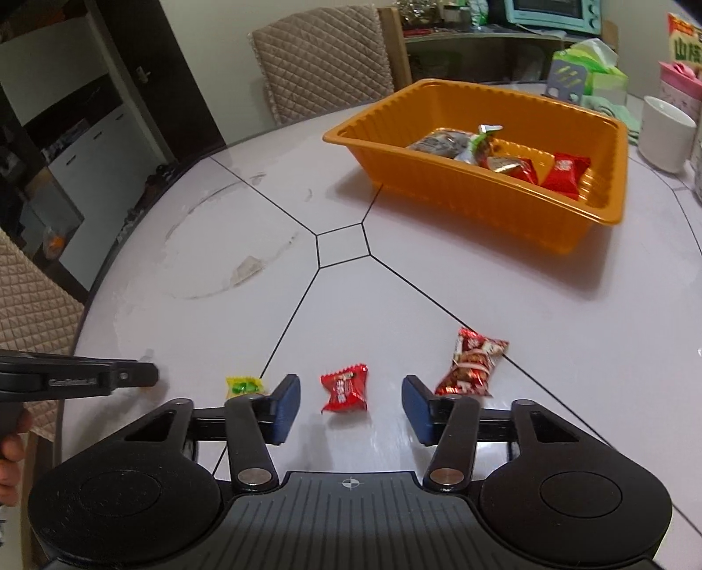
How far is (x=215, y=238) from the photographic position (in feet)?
1.181

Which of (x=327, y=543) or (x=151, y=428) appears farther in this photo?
(x=151, y=428)

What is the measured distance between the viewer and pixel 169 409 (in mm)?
80

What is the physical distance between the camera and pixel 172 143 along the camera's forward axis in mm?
2577

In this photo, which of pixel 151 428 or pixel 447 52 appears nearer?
pixel 151 428

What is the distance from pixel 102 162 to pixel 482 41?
259.9 centimetres

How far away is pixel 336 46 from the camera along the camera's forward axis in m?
0.847

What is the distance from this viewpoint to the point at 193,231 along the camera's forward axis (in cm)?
38.5

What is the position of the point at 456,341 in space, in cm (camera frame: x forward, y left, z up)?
(20.9, -7.0, -2.6)

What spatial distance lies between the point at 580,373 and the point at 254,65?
1.443 meters

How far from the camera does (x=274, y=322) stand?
0.263 m

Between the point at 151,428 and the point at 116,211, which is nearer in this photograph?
the point at 151,428

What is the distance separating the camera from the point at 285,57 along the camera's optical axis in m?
0.859

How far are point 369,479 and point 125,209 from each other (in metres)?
2.835

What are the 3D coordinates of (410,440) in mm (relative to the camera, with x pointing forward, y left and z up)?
(183, -36, -83)

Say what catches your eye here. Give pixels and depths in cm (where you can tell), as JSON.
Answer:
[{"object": "small red candy", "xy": [345, 388], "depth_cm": 19.0}, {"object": "long red packet", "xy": [472, 371], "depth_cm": 18.2}, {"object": "yellow candy", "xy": [244, 386]}]

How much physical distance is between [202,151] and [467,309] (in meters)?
3.230

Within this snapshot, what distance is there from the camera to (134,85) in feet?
6.630
